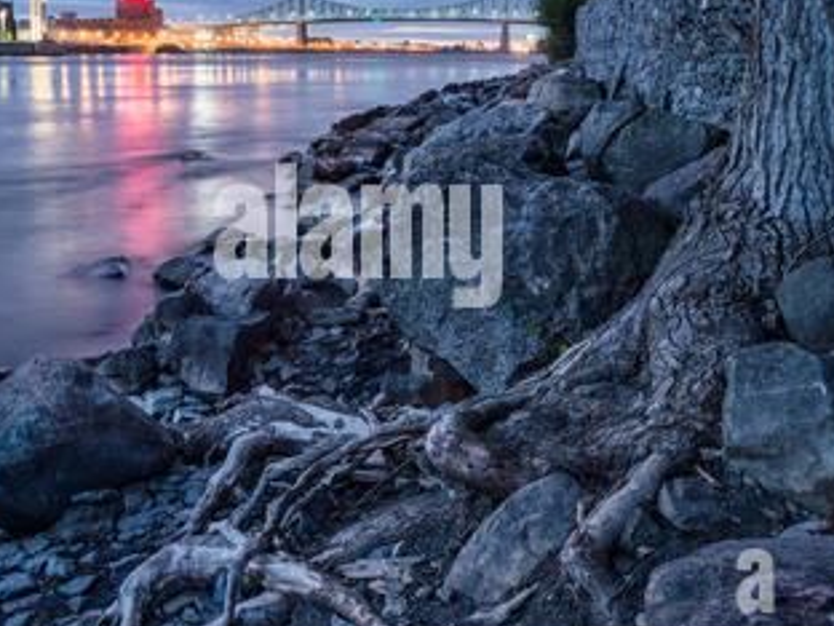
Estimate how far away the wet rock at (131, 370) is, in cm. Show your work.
Endpoints: (94, 365), (159, 365)
Real span ~ 38.6 cm
Span in pixels = 159 - 94 = 65 px
Focal length ~ 980 px
Distance = focal length * real span / span in pixels = 980 * 38.6 / 65 = 582.0 cm
